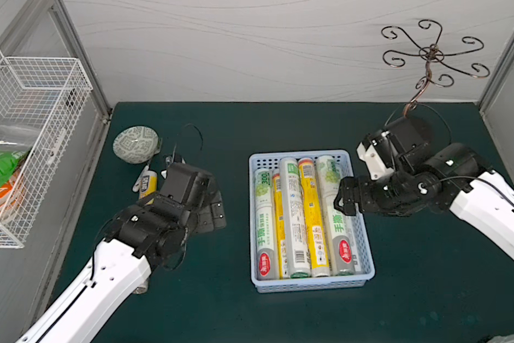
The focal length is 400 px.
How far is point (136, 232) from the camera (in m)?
0.52
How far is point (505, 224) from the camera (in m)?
0.48
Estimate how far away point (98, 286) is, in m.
0.47
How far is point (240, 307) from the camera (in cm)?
85.7
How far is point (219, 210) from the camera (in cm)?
72.1
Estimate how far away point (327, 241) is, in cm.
87.6
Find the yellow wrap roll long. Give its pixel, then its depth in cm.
(281, 238), 90.7 cm
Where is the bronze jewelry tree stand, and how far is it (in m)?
(431, 53), 0.904 m
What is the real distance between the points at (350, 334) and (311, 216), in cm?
25.4
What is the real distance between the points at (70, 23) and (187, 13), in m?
0.30
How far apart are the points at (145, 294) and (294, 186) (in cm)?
40.7
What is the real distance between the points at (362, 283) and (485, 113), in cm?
74.9
